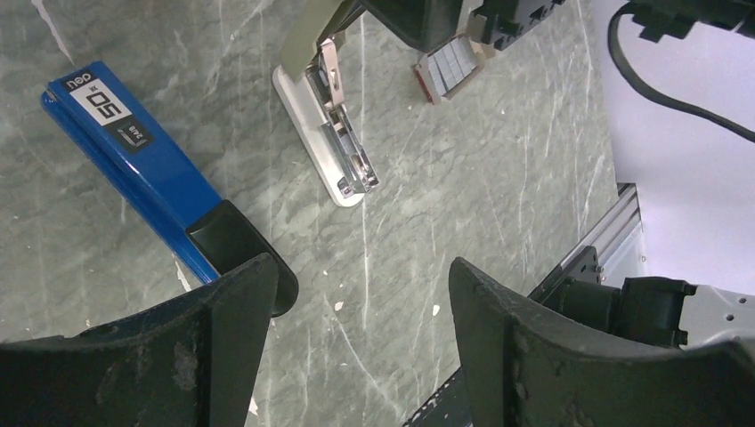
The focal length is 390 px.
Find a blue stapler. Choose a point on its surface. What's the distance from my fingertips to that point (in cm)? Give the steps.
Where the fingertips would meet: pixel (360, 261), depth ≈ 14.9 cm
Blue stapler: pixel (198, 221), depth ≈ 17.9 cm
Ahead = object depth − fingertip depth = 17.9 − 14.9 = 3.0 cm
Right of the fingertips ≈ -7.7 cm
Down from the fingertips ≈ -1.5 cm
Total distance = √(ahead² + right² + down²) = √(3.0² + (-7.7)² + (-1.5)²) = 8.4 cm
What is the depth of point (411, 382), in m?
0.339
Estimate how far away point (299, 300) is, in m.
0.269
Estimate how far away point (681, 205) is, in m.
0.607
